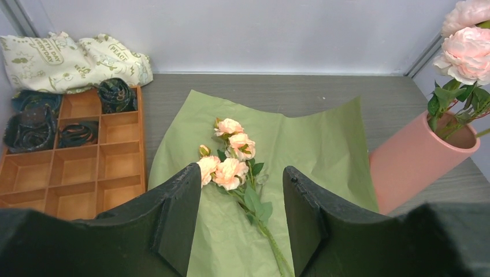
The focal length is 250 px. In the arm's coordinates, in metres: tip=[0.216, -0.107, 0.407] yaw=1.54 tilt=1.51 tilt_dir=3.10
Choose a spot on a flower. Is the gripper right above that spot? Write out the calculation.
Flower: at (461, 63)
Going straight down, the gripper lands at: (209, 273)
Gap right in the picture ~ 0.274 m
Gap up in the picture ~ 0.184 m
Picture right, in the arm's axes = (cos(yaw), sin(yaw)) = (cos(1.54), sin(1.54)) = (0.031, 1.000)
Picture up, in the arm's axes = (-sin(yaw), cos(yaw)) = (-1.000, 0.031)
Move = gap right * picture right + gap up * picture up = 0.274 * (0.031, 1.000) + 0.184 * (-1.000, 0.031) = (-0.176, 0.280) m
Goal = tip + move = (0.216, -0.107) + (-0.176, 0.280) = (0.040, 0.173) m
Distance to move = sqrt((-0.176)**2 + 0.280**2) = 0.331 m
Lined up (within 0.02 m)? 0.331 >= 0.02, so no
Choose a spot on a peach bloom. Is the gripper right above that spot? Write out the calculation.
Peach bloom: at (208, 163)
Going straight down, the gripper lands at: (209, 273)
Gap right in the picture ~ -0.023 m
Gap up in the picture ~ 0.204 m
Picture right, in the arm's axes = (cos(yaw), sin(yaw)) = (cos(1.54), sin(1.54)) = (0.031, 1.000)
Picture up, in the arm's axes = (-sin(yaw), cos(yaw)) = (-1.000, 0.031)
Move = gap right * picture right + gap up * picture up = -0.023 * (0.031, 1.000) + 0.204 * (-1.000, 0.031) = (-0.205, -0.017) m
Goal = tip + move = (0.216, -0.107) + (-0.205, -0.017) = (0.011, -0.124) m
Distance to move = sqrt((-0.205)**2 + (-0.017)**2) = 0.206 m
Lined up (within 0.02 m)? 0.206 >= 0.02, so no
